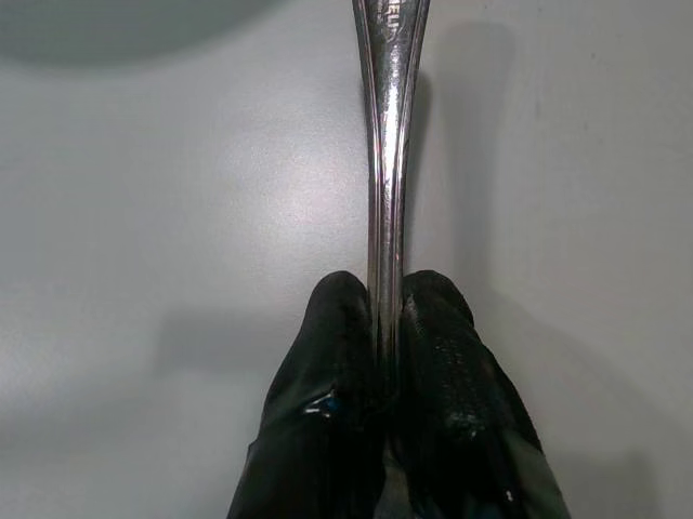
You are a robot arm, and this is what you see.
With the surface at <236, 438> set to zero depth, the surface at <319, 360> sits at -1.3 inches.
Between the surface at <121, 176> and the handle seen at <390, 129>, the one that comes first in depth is the handle seen at <390, 129>.
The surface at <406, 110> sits 3.7 inches from the camera.
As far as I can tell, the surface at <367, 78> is 3.6 inches from the camera.
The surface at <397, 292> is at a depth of 3.4 inches.
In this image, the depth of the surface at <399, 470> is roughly 3.0 inches.
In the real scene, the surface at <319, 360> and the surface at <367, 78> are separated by 2.4 inches, point to point.
